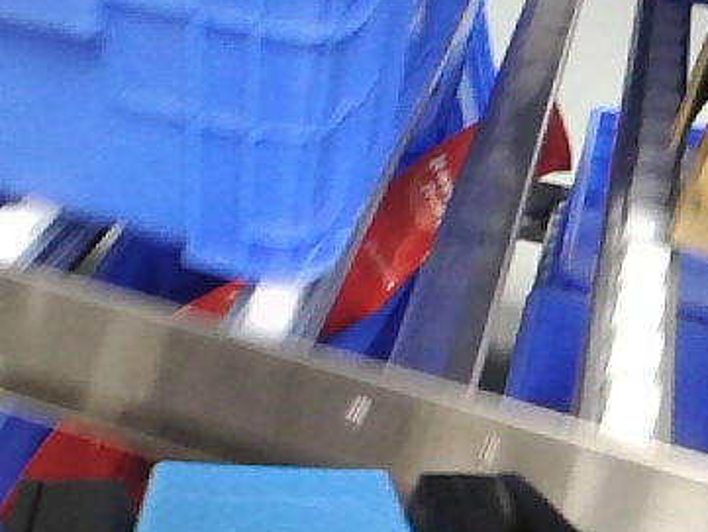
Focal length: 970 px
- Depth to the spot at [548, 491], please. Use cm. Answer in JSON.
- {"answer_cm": 43.4}
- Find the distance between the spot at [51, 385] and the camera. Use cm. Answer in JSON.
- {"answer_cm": 51.3}
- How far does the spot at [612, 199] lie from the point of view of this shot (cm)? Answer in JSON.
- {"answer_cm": 60.1}
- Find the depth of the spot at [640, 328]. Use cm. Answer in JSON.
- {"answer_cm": 50.1}
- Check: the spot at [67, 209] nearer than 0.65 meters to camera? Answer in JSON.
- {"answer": true}
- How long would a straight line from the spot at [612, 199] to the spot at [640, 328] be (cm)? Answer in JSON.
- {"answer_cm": 12.3}
